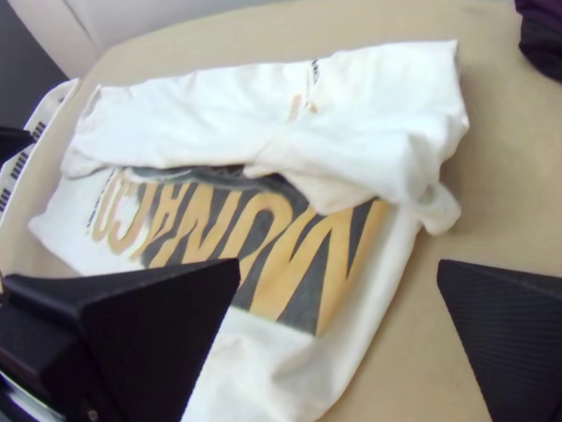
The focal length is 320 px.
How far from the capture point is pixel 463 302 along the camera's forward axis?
0.082 metres

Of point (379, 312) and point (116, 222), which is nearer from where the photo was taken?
point (379, 312)

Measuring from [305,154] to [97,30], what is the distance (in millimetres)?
1157

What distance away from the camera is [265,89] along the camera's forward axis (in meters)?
0.332

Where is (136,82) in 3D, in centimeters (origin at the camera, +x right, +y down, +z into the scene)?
(-28.0, -22.7, 51.4)

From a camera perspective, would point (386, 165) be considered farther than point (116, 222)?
No

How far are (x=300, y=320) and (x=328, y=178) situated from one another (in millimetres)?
101

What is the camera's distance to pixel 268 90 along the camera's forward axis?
329 millimetres

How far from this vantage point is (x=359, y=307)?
21.2cm

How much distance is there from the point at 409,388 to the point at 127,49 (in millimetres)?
836

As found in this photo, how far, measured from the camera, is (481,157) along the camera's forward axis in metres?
0.219

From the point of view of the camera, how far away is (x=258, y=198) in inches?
10.97

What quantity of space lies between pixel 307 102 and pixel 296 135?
0.071m

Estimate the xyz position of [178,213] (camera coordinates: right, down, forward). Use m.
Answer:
(-0.106, 0.004, 0.315)

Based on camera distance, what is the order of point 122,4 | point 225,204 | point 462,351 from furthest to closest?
point 122,4
point 225,204
point 462,351

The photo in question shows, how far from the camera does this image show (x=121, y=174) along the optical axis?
0.393 meters

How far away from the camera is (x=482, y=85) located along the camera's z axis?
246 millimetres

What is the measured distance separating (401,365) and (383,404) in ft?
0.102

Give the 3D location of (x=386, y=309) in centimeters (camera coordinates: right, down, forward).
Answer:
(7.0, 7.0, 20.3)

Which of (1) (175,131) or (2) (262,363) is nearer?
(2) (262,363)

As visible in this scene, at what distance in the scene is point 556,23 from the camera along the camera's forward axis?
0.182 meters

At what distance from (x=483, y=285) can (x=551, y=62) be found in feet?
0.990

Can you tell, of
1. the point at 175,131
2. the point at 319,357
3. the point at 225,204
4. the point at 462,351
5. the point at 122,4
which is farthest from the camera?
the point at 122,4
